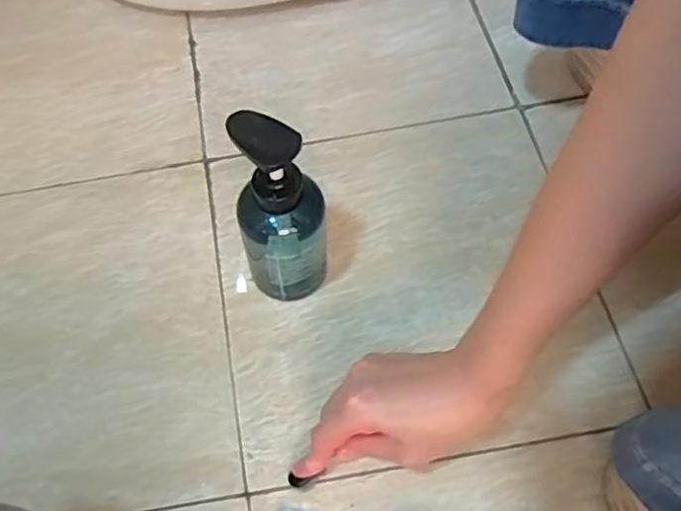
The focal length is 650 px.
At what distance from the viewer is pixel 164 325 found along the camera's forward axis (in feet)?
1.72

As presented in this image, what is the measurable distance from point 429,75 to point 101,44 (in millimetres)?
343

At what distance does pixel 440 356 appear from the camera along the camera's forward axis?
0.43 metres

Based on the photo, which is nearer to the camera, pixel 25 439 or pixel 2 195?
pixel 25 439

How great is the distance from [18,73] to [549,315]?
22.52 inches

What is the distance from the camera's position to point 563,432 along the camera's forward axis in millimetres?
489

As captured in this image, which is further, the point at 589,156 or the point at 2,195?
the point at 2,195

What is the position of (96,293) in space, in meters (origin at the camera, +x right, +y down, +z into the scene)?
(-0.206, 0.032, 0.536)

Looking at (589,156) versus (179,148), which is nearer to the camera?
(589,156)

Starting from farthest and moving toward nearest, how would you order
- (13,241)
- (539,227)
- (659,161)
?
(13,241) > (539,227) > (659,161)

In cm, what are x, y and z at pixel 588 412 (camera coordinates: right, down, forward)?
(18.0, 11.5, 49.4)

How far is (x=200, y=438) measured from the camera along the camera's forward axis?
0.48 meters

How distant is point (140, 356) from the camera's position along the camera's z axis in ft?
1.68

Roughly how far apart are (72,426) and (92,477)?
0.141ft

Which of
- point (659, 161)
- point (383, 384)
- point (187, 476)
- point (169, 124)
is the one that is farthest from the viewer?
point (169, 124)

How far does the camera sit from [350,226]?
570 mm

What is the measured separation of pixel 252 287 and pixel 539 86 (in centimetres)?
33.8

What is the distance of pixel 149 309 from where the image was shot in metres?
0.53

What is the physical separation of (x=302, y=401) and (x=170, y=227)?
0.640 feet

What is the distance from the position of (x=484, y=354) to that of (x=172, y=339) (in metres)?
0.25

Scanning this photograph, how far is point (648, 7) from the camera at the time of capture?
312 millimetres

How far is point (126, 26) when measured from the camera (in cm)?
67.9

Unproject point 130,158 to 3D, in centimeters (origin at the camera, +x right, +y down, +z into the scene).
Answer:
(-19.8, -9.1, 60.1)
